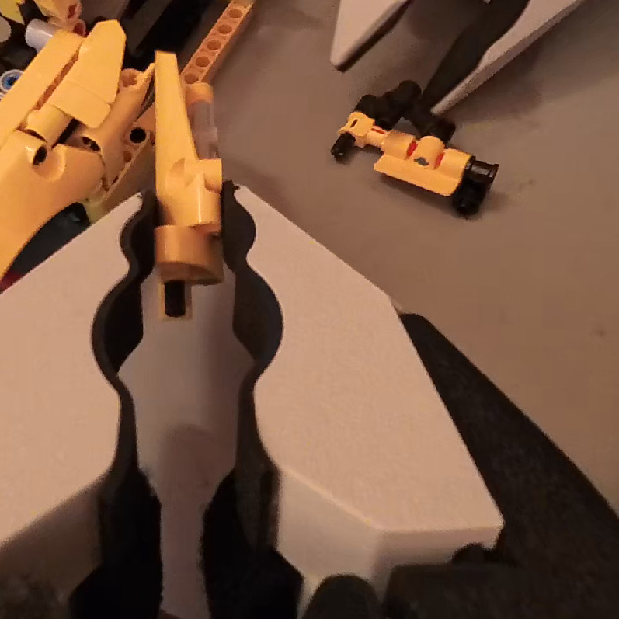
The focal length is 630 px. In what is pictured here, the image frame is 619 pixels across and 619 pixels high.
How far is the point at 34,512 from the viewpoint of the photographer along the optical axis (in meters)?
0.065

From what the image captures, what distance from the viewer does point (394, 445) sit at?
0.261 ft

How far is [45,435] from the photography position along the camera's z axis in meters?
0.072

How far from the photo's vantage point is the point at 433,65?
217mm

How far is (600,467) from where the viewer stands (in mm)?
178

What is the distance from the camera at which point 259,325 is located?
10.6cm

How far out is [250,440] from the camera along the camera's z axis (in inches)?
3.27
